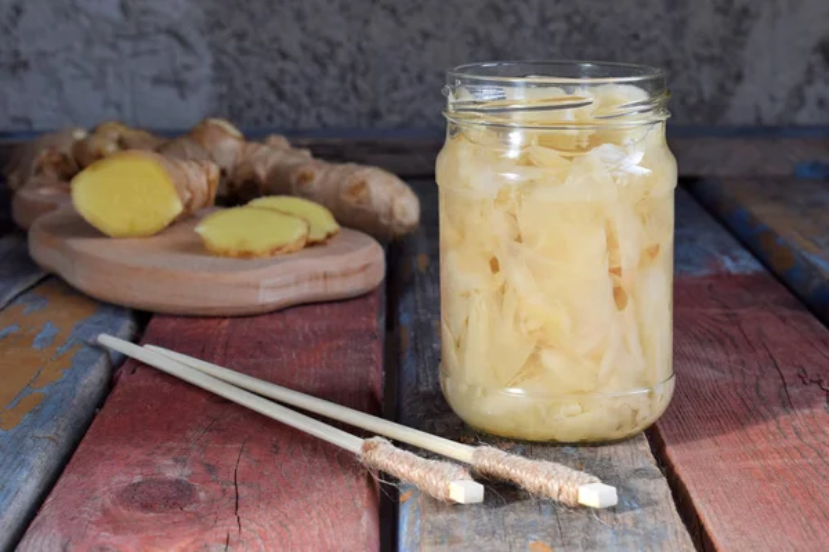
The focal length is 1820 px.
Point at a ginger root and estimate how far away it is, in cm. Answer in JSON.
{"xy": [328, 188], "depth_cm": 89.1}
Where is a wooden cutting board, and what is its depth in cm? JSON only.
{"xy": [201, 271], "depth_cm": 76.3}
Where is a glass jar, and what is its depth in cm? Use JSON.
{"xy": [556, 250], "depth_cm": 58.7}
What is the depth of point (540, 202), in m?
0.585
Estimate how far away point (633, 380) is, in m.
0.601
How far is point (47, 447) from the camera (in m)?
0.618
